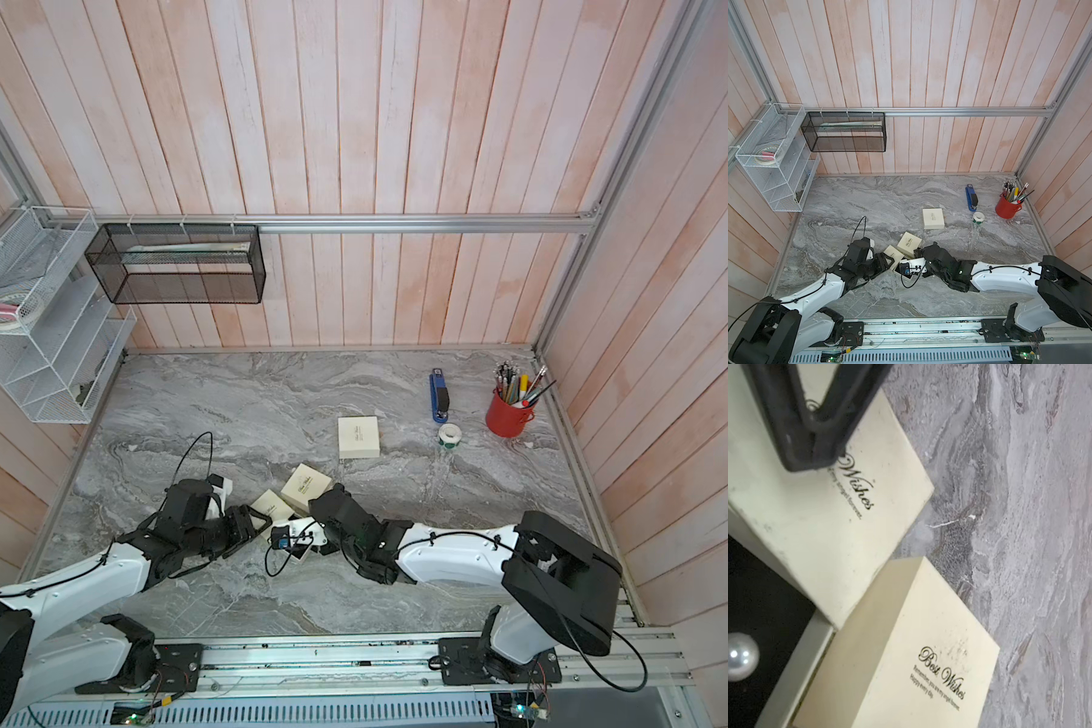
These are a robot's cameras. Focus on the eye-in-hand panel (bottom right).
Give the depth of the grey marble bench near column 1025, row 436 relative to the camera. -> about 33.6 cm
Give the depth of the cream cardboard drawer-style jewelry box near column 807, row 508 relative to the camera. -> about 13.4 cm
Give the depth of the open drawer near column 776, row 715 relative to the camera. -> about 12.7 cm
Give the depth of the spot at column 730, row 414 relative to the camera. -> about 11.8 cm
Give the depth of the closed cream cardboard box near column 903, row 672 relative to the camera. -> about 15.6 cm
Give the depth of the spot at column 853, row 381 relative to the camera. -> about 9.3 cm
